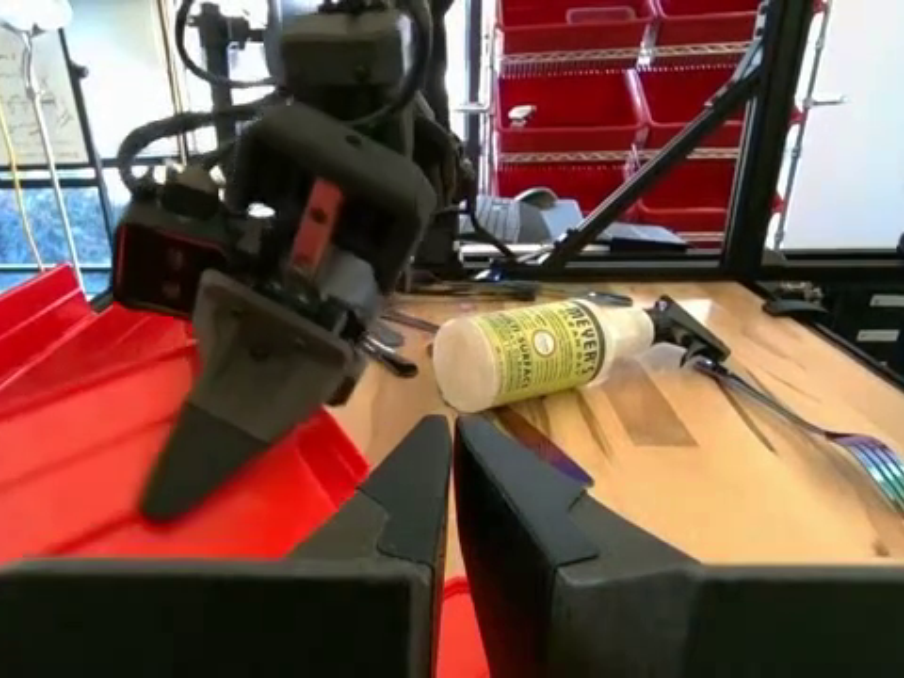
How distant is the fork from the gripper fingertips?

15.4 inches

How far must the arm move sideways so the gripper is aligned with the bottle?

Right 3.3 inches

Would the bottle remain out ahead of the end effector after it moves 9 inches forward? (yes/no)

Yes

